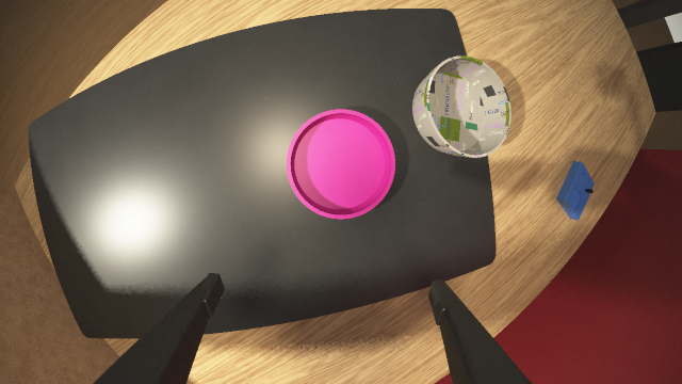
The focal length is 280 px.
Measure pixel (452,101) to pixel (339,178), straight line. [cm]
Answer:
17.1cm
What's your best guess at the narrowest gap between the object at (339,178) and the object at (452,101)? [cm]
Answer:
4.1cm
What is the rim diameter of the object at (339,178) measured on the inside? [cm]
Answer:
10.9cm
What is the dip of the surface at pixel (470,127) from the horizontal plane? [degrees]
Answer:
0°
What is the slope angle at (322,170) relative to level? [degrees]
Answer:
0°
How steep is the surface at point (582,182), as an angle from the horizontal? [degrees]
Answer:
1°
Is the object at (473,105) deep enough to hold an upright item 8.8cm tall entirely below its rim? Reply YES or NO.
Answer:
NO
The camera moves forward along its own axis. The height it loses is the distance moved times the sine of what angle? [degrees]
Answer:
80°
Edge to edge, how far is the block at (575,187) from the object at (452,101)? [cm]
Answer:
18.9cm
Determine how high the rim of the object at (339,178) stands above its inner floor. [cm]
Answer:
1.7cm
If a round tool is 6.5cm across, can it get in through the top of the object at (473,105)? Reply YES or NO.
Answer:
YES
